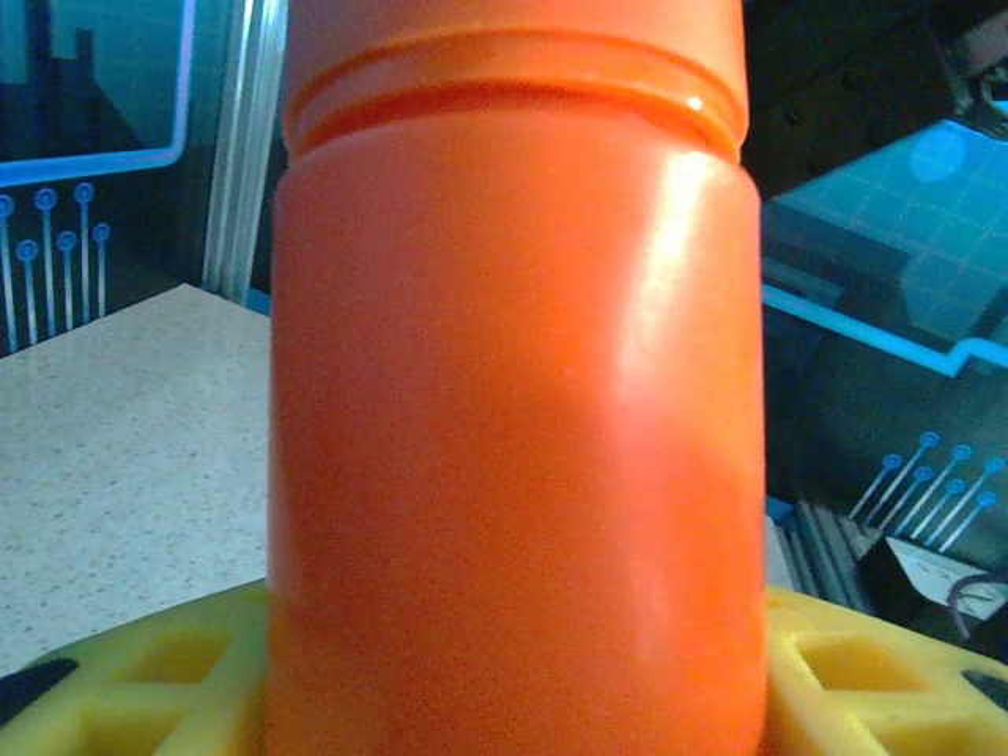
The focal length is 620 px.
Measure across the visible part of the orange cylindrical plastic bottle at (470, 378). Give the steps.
Real size ≈ 4.7 cm
Endpoints: (273, 378), (759, 378)
Apparent size = 759 − 273 = 486 px
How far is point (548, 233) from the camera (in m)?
0.05
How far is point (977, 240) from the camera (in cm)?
56.9
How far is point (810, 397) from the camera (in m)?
0.66
